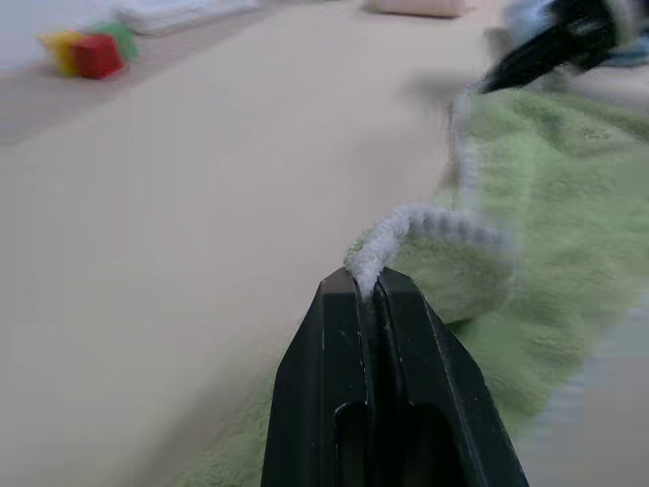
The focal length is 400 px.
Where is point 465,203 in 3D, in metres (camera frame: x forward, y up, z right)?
(0.230, 0.025, 0.081)

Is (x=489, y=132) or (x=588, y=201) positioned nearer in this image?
(x=588, y=201)

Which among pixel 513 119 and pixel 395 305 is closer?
pixel 395 305

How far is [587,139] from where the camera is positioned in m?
0.282

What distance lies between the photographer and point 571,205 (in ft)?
0.726

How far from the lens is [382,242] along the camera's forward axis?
0.089m

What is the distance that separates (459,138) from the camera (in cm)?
29.6

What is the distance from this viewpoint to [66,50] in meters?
0.464

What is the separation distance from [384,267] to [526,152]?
22.8 cm

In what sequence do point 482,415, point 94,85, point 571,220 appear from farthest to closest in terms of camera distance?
point 94,85
point 571,220
point 482,415

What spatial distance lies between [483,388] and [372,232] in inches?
1.59

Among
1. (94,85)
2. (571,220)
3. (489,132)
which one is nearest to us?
(571,220)

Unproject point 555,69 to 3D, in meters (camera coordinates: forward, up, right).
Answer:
(0.344, 0.156, 0.201)

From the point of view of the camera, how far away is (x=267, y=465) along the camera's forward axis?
55mm

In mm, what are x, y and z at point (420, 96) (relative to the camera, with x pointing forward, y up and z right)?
(367, 139, 88)

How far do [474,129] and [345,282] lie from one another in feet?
0.853

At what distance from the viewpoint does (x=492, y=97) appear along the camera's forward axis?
0.327 metres

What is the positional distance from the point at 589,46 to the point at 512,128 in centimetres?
11.2

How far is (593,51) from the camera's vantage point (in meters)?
0.321

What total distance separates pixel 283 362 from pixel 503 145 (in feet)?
0.853

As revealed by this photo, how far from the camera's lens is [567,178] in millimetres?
239

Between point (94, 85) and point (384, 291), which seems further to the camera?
point (94, 85)
